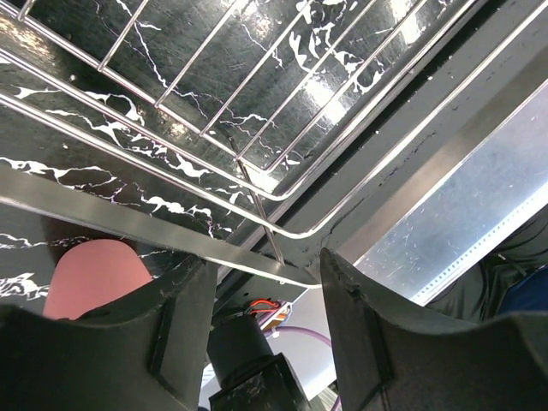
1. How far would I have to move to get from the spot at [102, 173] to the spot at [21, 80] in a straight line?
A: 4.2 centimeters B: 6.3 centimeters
B
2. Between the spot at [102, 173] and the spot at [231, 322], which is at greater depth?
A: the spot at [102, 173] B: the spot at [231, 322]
B
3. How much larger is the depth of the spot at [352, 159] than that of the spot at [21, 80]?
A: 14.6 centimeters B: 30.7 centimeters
A
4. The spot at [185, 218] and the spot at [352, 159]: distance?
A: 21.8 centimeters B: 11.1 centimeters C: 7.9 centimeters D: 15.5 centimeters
D
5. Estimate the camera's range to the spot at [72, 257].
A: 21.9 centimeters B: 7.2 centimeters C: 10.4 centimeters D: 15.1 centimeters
A
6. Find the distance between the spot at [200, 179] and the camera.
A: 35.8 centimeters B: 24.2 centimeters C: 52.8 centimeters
B
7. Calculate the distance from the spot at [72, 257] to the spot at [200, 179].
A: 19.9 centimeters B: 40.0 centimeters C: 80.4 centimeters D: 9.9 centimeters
D
